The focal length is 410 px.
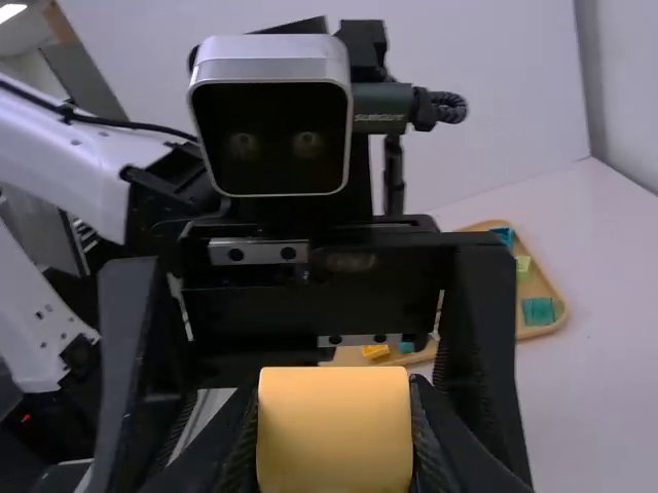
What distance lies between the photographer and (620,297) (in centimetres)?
45.0

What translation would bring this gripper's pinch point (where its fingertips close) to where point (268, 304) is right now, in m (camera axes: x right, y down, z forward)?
(-0.024, -0.014, 0.061)

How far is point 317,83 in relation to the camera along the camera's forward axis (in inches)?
3.97

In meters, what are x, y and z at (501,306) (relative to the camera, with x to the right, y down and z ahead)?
(0.052, 0.017, 0.122)

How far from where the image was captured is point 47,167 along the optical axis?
233 mm

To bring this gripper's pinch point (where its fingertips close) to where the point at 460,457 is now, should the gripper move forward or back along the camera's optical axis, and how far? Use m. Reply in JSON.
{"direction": "back", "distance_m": 0.036}

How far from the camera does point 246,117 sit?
0.354 feet

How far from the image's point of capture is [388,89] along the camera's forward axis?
121mm

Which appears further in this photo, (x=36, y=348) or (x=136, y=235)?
(x=36, y=348)

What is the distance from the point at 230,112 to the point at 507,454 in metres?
0.111

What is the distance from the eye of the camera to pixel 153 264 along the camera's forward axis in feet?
0.426

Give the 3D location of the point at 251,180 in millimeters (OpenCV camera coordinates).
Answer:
(-24, -22, 124)

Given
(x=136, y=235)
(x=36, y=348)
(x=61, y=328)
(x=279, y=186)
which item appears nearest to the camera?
(x=279, y=186)

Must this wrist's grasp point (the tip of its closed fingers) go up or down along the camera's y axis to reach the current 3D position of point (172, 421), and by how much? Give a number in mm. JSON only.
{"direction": "down", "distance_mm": 22}

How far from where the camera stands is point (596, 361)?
1.302 ft

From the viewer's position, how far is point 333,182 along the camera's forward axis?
125 mm

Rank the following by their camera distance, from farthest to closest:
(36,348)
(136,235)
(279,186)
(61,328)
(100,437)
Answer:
(61,328), (36,348), (136,235), (279,186), (100,437)

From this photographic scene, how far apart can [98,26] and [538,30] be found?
72.7 centimetres

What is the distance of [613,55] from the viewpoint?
611 millimetres

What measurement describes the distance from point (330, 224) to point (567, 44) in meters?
0.709

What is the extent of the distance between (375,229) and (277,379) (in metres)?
0.080

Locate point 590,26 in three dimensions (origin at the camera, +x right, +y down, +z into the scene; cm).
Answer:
(41.4, -35.8, 63.4)

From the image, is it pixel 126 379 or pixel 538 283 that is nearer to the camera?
pixel 126 379

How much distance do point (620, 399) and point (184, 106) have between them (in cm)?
75.9

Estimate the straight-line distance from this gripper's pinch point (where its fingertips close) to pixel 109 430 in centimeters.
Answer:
5.6

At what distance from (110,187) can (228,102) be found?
0.154m

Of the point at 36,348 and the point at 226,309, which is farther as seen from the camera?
the point at 36,348
